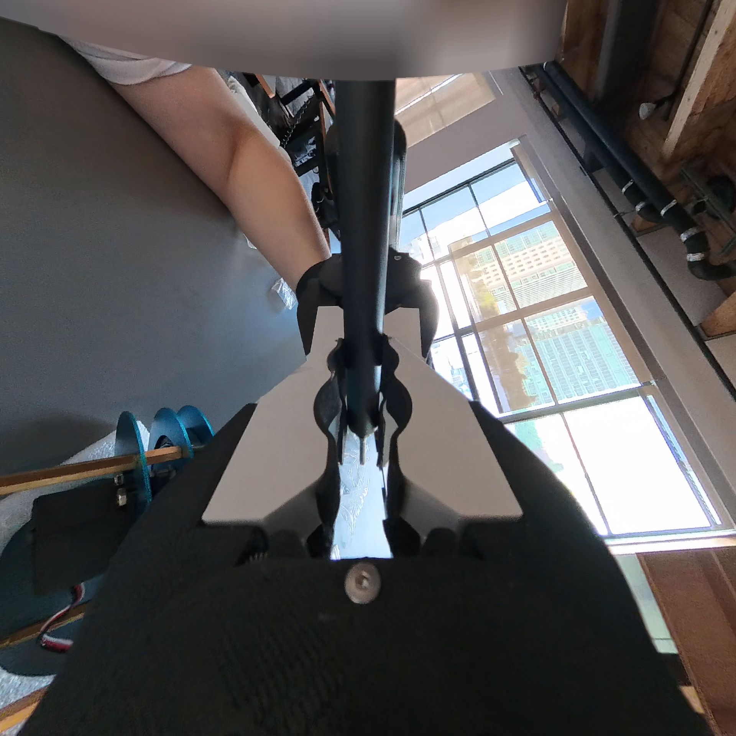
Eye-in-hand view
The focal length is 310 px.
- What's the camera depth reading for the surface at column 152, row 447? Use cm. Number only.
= 19.0
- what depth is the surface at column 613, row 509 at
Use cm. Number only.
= 278.6
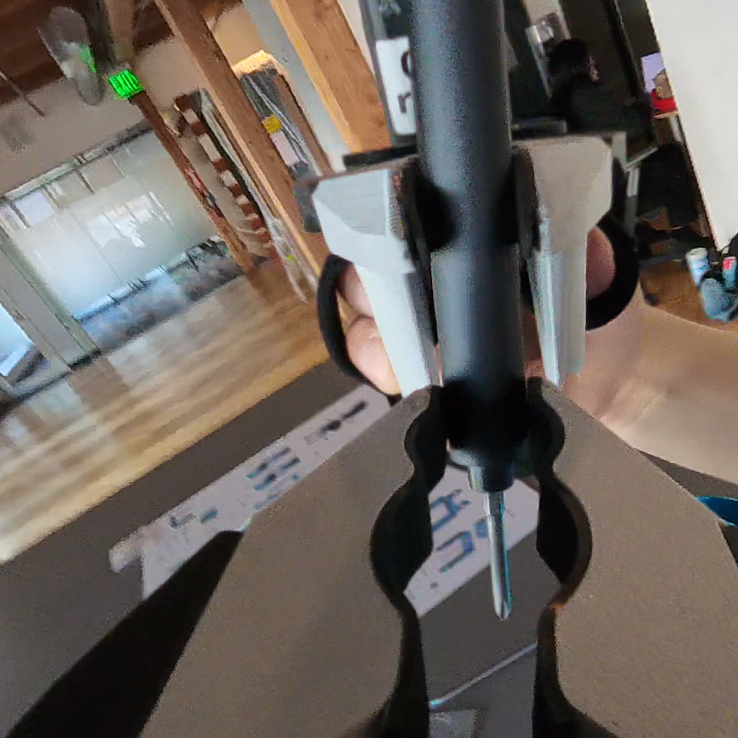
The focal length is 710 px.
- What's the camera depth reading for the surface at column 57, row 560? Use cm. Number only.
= 83.0
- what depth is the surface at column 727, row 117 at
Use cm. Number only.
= 292.7
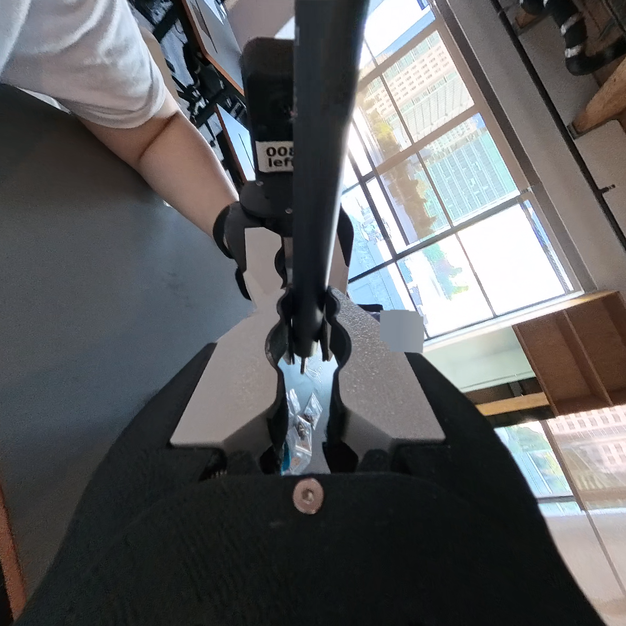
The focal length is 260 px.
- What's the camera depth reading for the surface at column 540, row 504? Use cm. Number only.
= 310.6
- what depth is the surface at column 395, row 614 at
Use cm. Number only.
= 3.8
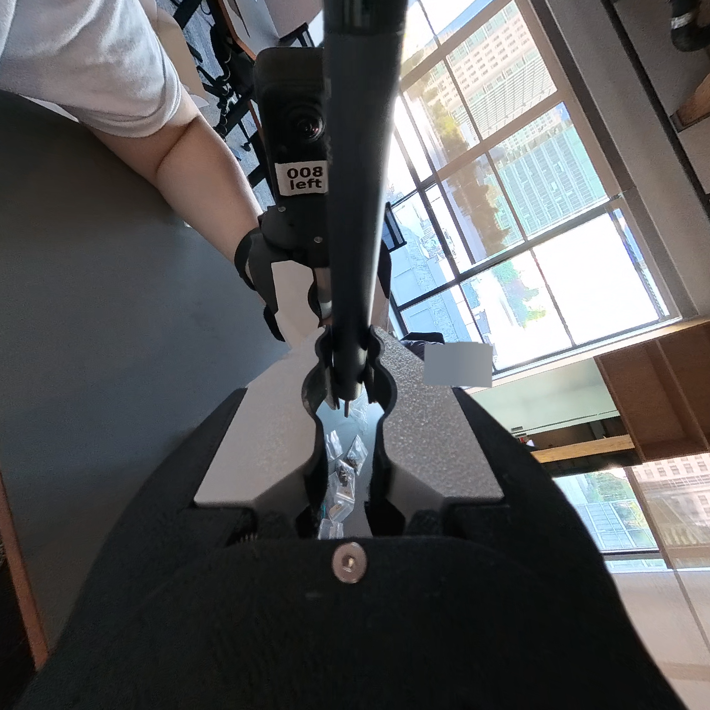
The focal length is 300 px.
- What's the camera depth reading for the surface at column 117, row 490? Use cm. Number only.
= 22.8
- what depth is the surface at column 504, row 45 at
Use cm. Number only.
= 310.2
